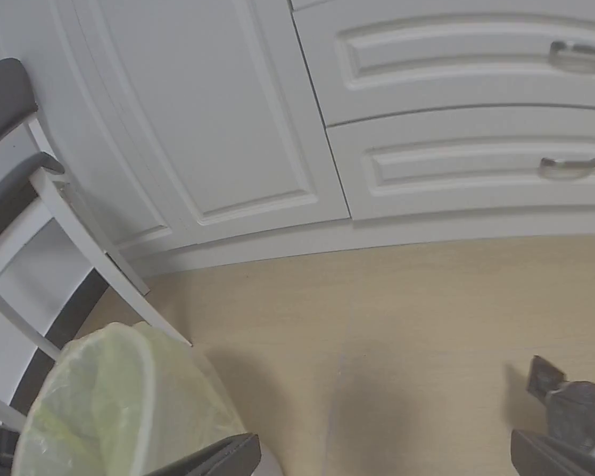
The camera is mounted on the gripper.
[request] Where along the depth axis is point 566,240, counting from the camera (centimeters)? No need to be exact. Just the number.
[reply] 38
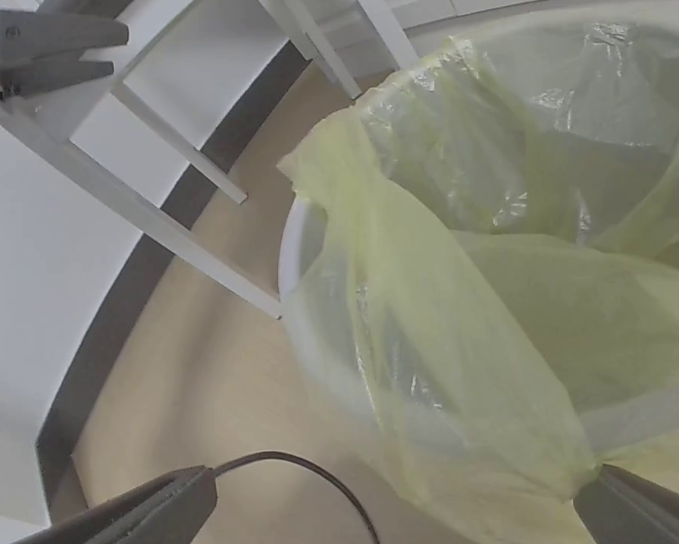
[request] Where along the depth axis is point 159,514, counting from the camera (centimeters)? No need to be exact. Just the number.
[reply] 7
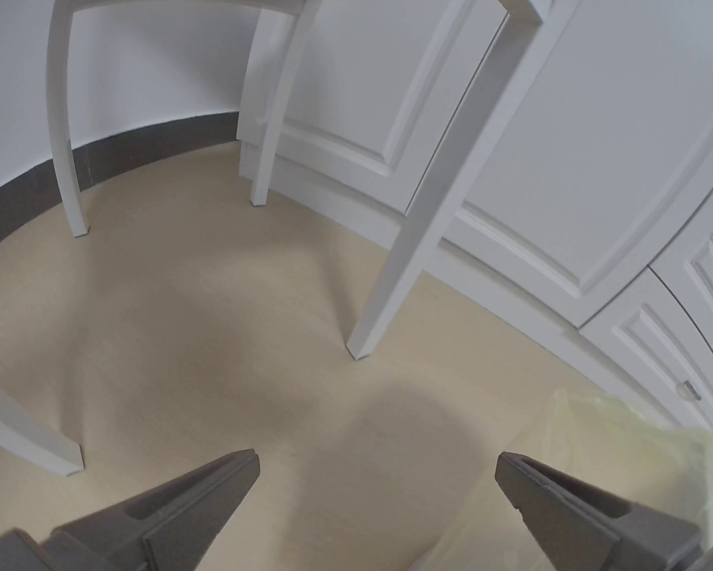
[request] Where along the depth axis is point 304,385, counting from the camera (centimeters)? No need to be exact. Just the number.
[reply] 27
